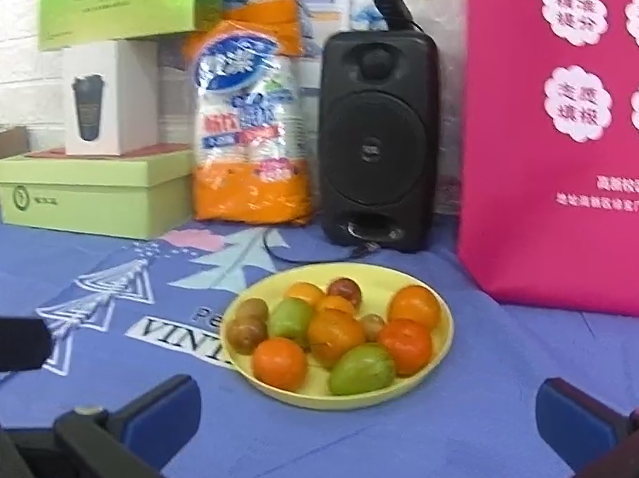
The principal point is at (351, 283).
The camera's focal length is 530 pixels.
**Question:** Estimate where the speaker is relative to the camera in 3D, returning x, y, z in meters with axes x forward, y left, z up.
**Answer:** (0.524, -0.014, 0.118)

